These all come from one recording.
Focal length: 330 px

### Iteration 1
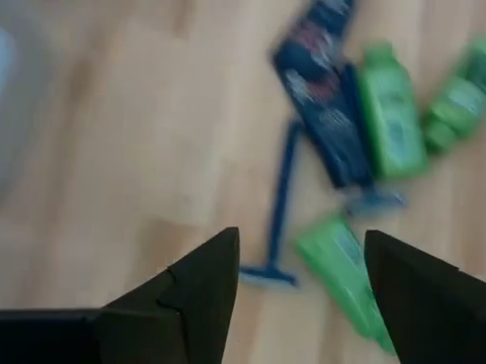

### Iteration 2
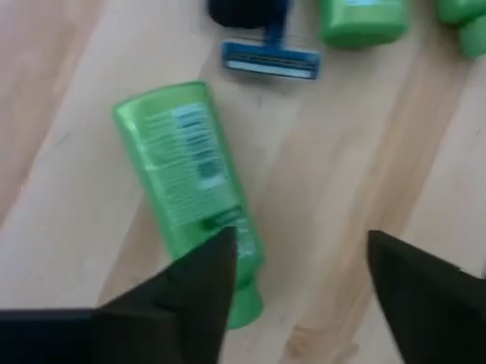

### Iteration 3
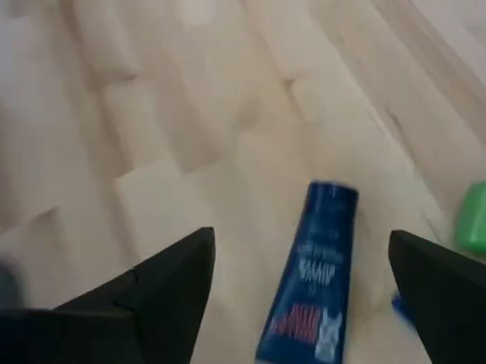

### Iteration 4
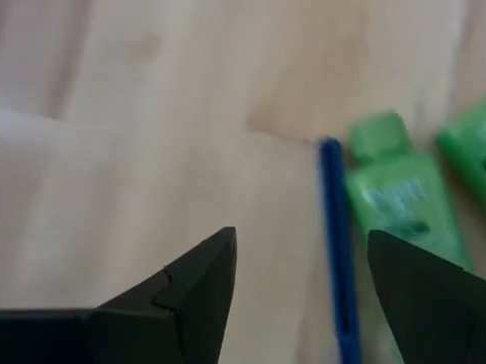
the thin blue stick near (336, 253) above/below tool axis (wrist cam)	down by 0.8 inches
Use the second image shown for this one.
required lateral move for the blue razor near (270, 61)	left
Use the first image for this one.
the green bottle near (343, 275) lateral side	right
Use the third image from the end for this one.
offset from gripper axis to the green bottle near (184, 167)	left by 1.7 inches; up by 0.8 inches
